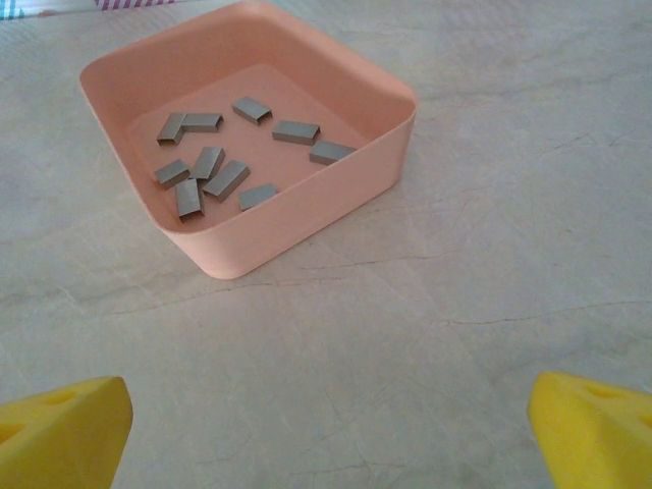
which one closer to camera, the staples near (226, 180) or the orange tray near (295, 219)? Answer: the orange tray
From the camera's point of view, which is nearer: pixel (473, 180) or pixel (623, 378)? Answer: pixel (623, 378)
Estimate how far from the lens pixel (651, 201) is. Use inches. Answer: 7.4 inches
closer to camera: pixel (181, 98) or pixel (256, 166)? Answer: pixel (256, 166)
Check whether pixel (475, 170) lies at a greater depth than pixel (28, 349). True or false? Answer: true
